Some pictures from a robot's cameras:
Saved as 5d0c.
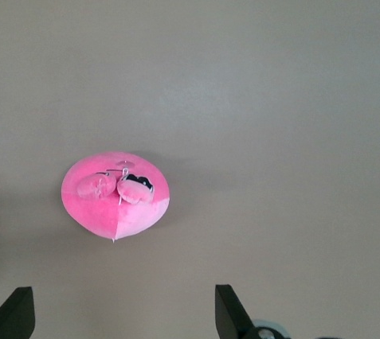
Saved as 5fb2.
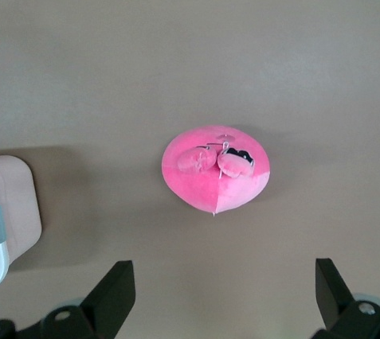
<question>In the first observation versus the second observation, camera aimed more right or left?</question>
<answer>Right.</answer>
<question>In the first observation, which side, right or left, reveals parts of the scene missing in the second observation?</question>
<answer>Right.</answer>
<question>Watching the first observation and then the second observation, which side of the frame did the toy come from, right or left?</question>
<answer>Left.</answer>
